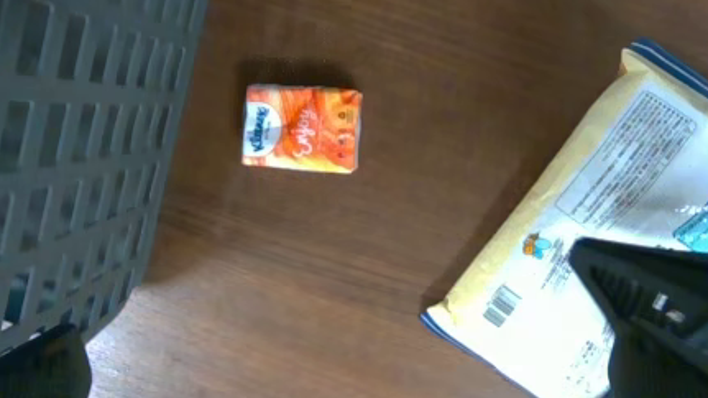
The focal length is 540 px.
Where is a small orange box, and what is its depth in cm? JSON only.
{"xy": [303, 119], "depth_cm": 34.2}
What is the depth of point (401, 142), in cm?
36.1
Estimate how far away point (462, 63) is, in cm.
35.2
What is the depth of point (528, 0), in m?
0.344
